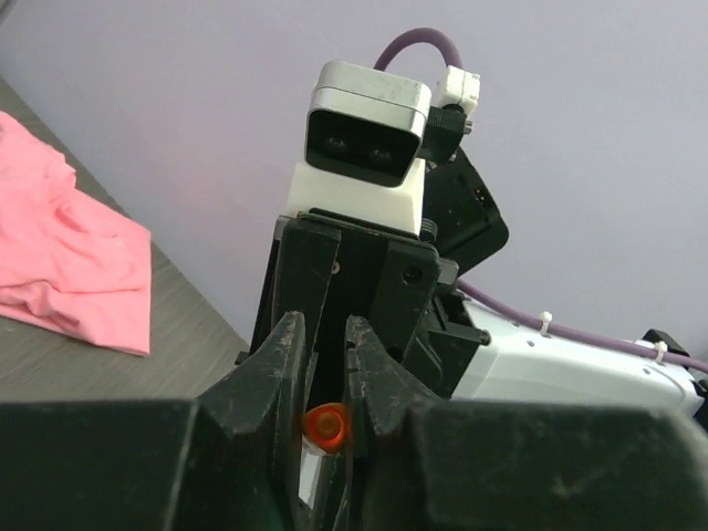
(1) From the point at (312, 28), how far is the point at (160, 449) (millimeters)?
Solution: About 655 millimeters.
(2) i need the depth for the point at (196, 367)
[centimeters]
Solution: Somewhere near 58.3 centimeters.
